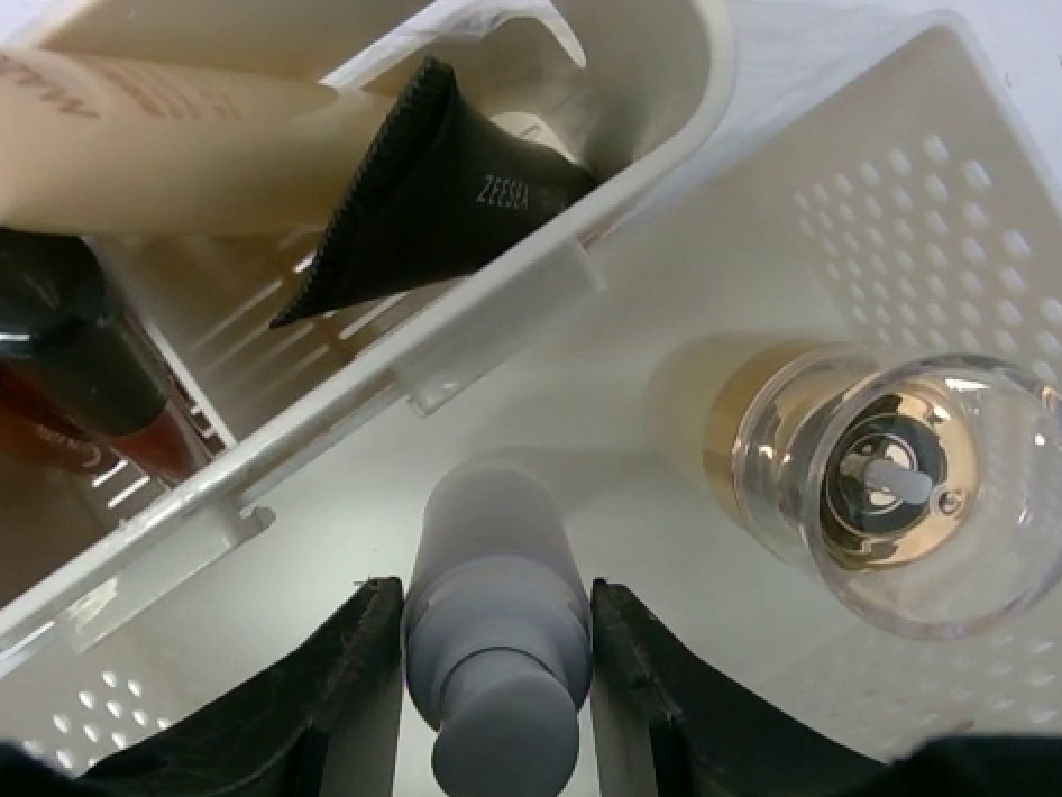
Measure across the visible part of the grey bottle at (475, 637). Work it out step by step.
Physical size ≈ 2.6 cm
Edges: (405, 637), (589, 637)
Size in the image = 589 - 405 = 184 px
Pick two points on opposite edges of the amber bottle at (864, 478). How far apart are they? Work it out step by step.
Physical size ≈ 3.4 cm
Edges: (850, 609), (880, 343)
Size in the image = sqrt((880 - 850)^2 + (609 - 343)^2) = 268 px
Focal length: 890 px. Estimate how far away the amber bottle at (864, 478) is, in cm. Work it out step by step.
Depth = focal length * physical size / size in the image = 890 * 3.4 / 268 = 11.3 cm
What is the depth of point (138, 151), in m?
0.076
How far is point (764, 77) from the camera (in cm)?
20.7
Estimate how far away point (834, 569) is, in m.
0.116
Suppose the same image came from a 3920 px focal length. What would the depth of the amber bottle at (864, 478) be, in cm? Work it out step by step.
Depth = focal length * physical size / size in the image = 3920 * 3.4 / 268 = 49.7 cm
